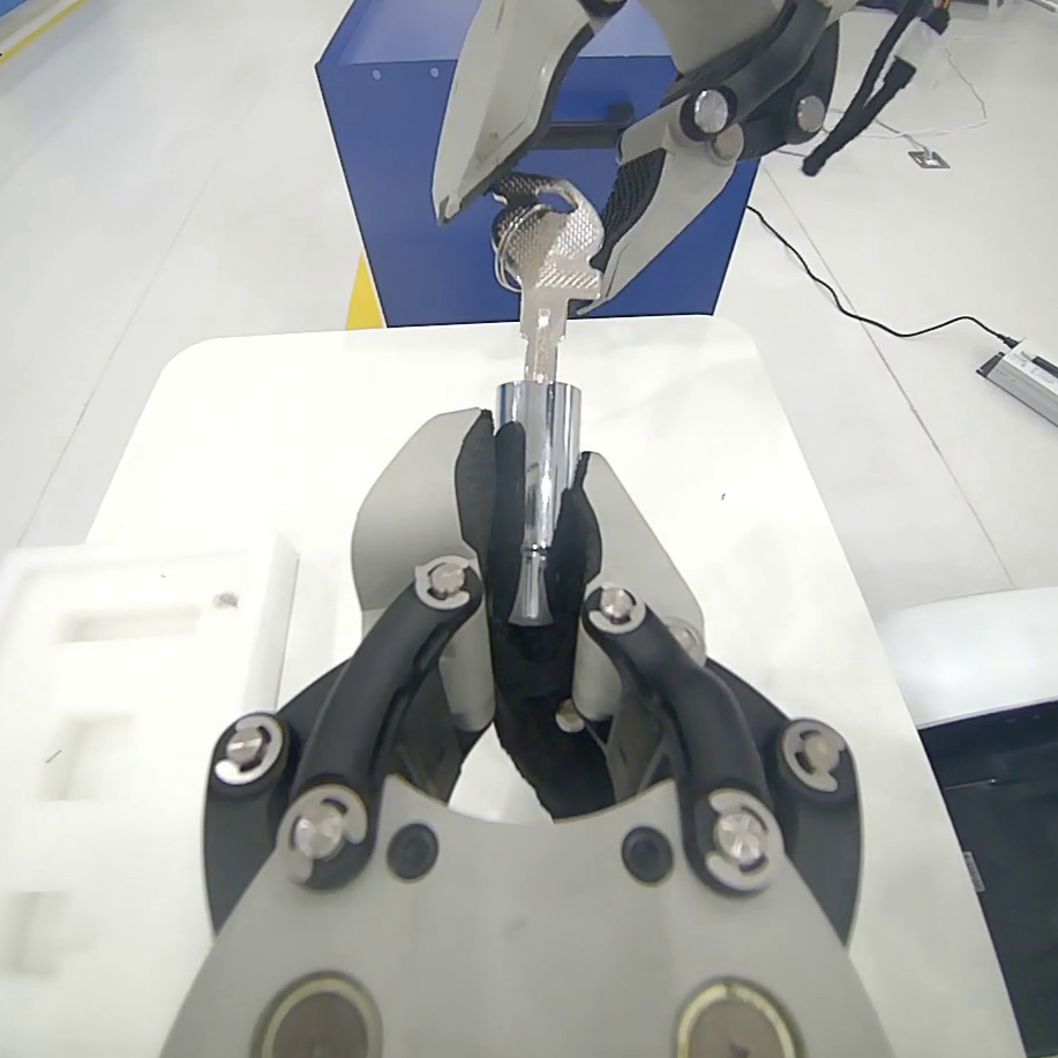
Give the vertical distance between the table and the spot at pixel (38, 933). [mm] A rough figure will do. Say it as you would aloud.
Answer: Twenty-five millimetres.
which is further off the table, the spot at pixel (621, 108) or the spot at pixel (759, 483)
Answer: The spot at pixel (621, 108).
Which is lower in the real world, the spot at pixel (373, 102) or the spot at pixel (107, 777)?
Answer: The spot at pixel (107, 777).
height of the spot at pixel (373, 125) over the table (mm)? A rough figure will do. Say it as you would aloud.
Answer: One hundred seventy-seven millimetres.
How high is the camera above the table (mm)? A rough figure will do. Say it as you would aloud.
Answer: Three hundred seventy-five millimetres.
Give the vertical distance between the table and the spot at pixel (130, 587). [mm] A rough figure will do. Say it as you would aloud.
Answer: Thirty-one millimetres.
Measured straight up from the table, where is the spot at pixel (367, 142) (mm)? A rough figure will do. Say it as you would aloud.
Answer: One hundred sixty-three millimetres.
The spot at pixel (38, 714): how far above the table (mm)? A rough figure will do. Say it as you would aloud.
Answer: Twenty-eight millimetres.
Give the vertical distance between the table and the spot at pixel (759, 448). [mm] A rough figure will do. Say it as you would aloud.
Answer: Zero millimetres.
